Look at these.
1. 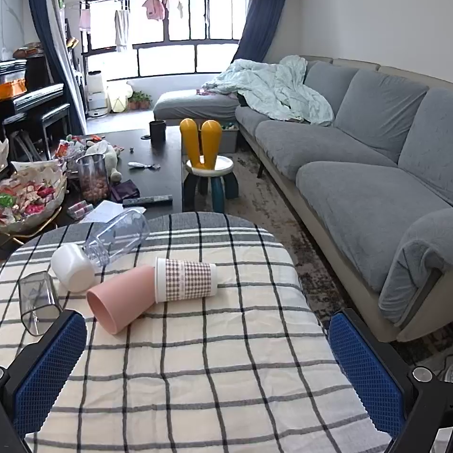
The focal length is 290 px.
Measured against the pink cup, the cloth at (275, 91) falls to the right in the image.
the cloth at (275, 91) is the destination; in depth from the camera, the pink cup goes farther
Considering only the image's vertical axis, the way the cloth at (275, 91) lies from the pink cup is up.
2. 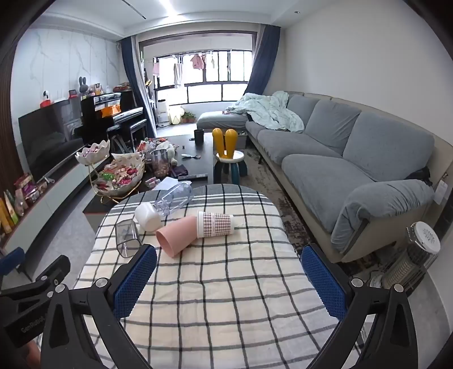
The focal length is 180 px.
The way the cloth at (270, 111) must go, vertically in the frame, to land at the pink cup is down.
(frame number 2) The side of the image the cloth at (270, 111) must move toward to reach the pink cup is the left.
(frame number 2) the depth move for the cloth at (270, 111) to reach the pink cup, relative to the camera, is closer
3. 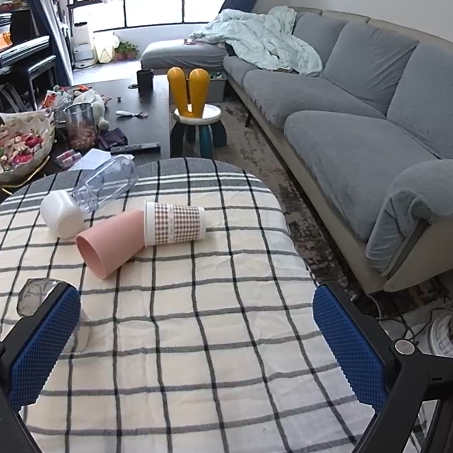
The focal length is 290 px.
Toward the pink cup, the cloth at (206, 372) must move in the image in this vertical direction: up.
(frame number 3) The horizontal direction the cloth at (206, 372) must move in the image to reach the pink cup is left.
